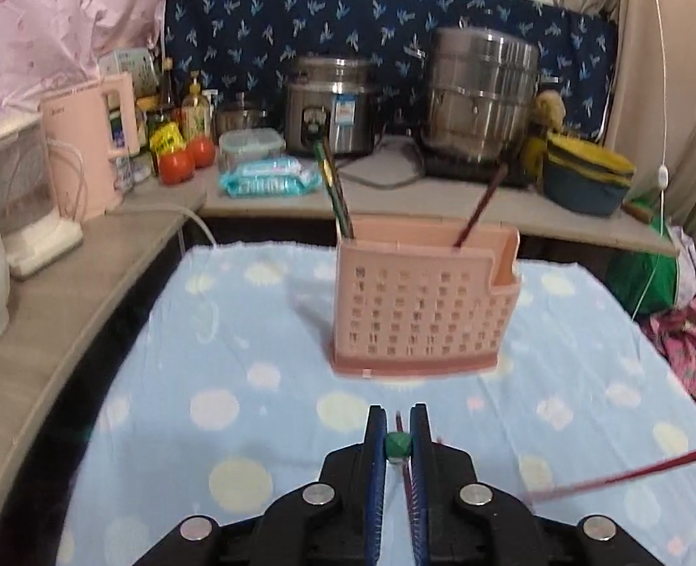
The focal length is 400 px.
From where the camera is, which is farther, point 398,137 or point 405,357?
point 398,137

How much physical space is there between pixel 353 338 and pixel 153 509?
245mm

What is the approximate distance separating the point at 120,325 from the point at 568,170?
89.6cm

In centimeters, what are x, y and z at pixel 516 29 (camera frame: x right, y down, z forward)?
(48.6, -79.8, 97.7)

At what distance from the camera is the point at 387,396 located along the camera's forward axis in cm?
37.7

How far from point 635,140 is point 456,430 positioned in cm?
119.2

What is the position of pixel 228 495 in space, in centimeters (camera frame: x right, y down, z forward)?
(-10.1, 16.7, 27.9)

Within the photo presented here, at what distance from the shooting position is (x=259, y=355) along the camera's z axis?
41.5 cm

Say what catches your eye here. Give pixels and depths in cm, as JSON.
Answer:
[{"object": "steel rice cooker", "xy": [331, 103], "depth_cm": 89.1}, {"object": "wipes pack", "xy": [269, 179], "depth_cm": 75.3}, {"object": "navy leaf-print cloth", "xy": [370, 24], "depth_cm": 101.2}, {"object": "tall steel steamer pot", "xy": [477, 94], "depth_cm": 78.4}, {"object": "pink kettle", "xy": [86, 150], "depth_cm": 56.3}]

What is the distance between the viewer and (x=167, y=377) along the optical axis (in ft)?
1.238

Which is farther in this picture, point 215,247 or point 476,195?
point 476,195

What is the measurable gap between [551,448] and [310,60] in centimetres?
93.2

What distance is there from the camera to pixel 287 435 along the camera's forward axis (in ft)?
1.095

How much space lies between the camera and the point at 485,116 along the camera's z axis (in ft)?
2.669

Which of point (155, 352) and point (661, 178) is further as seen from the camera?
point (661, 178)

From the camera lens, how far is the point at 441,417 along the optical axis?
1.171 ft

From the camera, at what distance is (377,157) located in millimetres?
1017

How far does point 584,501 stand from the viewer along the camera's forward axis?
269 millimetres
